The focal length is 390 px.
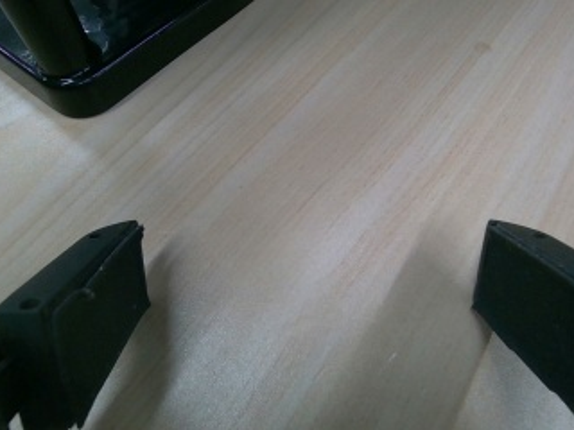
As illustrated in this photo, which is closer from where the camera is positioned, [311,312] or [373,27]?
[311,312]

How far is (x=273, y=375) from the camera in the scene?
0.093m

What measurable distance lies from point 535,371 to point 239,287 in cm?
6.6

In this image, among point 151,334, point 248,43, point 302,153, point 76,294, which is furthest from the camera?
point 248,43

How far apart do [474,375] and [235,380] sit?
0.188 ft

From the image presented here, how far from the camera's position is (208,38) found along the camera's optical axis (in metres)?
0.146

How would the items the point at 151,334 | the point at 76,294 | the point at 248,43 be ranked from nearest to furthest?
the point at 76,294, the point at 151,334, the point at 248,43

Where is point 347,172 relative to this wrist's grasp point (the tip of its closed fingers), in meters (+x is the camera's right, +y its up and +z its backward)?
(0.013, 0.020, -0.007)

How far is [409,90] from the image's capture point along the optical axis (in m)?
0.137

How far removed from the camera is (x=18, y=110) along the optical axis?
0.126m

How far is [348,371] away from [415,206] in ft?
0.167

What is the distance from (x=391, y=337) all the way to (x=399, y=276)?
16 millimetres

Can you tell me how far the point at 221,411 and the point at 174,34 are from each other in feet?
0.394

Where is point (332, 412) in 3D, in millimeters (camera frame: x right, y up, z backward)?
(10, -46, -90)

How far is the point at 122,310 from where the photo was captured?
0.077 metres

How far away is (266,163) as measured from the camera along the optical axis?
0.120 metres

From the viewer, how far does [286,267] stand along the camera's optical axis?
10.5 centimetres

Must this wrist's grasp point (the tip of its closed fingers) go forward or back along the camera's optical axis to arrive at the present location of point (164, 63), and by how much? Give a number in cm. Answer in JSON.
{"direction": "forward", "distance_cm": 2.3}

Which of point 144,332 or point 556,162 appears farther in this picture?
point 556,162

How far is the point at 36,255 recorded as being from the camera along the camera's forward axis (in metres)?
0.104

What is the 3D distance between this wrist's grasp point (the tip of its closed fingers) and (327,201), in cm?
1.3

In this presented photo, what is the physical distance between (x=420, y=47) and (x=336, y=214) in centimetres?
8.0

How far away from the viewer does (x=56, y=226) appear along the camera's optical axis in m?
0.108

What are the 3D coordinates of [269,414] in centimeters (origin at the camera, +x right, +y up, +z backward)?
(-0.4, -4.6, -8.9)

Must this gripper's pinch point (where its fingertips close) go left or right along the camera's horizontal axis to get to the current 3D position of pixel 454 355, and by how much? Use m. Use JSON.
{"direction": "right", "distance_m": 0.036}

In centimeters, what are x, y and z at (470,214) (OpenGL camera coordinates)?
(5.3, 0.0, -11.5)

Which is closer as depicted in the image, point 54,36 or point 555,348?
point 555,348
